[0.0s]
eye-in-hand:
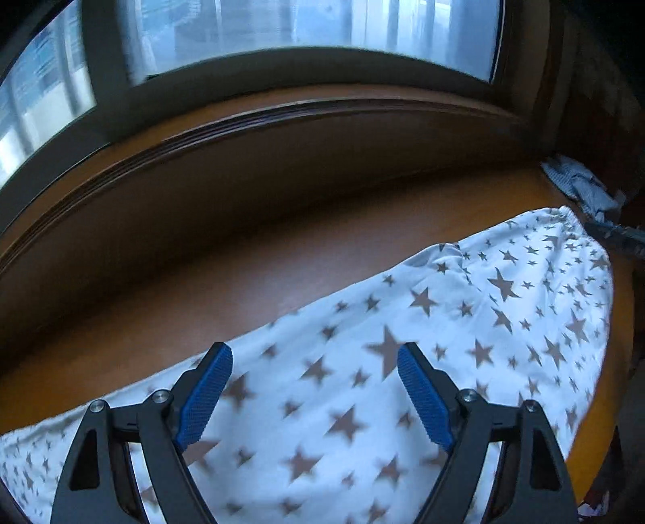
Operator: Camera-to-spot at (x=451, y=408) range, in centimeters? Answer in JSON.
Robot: {"result_cm": 7.0}
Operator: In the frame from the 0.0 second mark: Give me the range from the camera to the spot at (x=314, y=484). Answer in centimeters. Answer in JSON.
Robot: {"result_cm": 10.1}
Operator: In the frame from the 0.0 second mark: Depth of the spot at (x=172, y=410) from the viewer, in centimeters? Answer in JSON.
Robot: {"result_cm": 6.7}
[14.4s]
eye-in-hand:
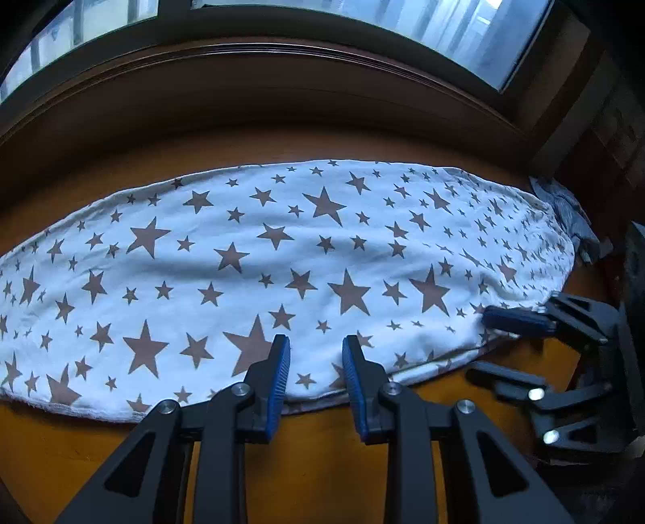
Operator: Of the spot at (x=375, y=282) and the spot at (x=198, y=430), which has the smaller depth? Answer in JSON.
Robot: {"result": "spot at (x=198, y=430)"}
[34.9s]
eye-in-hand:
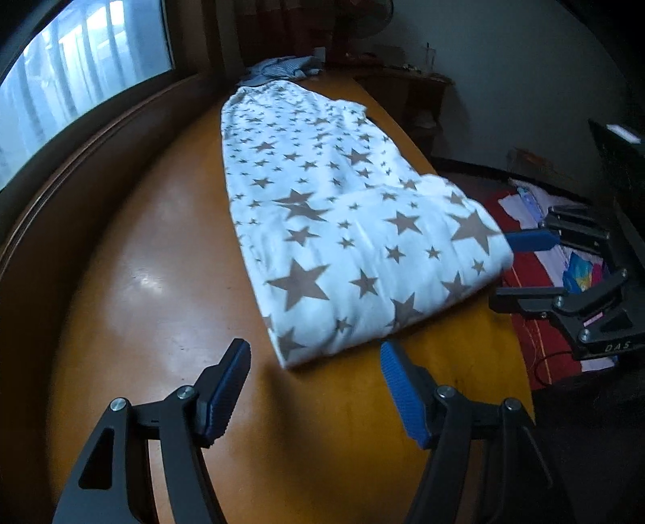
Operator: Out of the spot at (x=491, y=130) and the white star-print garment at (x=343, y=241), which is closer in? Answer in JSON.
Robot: {"result": "white star-print garment at (x=343, y=241)"}
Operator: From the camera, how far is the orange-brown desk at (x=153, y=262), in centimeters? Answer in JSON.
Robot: {"result_cm": 19.1}
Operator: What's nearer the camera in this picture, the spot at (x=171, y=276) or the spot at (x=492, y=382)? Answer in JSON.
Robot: {"result": "spot at (x=492, y=382)"}
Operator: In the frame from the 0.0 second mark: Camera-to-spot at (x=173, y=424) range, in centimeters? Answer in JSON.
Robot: {"result_cm": 6.2}
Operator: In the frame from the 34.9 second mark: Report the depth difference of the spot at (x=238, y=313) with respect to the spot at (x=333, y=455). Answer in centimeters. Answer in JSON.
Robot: {"result_cm": 5.1}
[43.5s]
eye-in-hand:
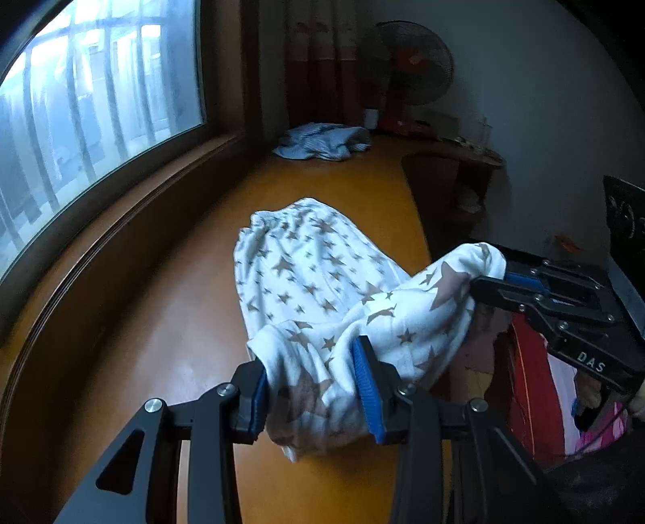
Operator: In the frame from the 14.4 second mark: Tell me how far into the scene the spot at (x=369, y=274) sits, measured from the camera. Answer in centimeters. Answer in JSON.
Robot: {"result_cm": 19.5}
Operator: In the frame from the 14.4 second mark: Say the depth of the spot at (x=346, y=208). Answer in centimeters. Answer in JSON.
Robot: {"result_cm": 22.2}
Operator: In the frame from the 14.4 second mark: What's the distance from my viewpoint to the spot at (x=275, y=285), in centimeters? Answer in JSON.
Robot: {"result_cm": 18.1}
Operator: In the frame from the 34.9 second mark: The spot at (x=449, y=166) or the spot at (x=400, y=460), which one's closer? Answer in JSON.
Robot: {"result": "spot at (x=400, y=460)"}
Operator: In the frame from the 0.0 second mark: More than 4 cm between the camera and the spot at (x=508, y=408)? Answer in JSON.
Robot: {"result": true}
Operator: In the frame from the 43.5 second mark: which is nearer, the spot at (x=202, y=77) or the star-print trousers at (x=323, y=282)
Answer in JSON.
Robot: {"result": "star-print trousers at (x=323, y=282)"}
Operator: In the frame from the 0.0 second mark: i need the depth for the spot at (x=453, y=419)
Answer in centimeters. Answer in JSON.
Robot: {"result_cm": 6.7}
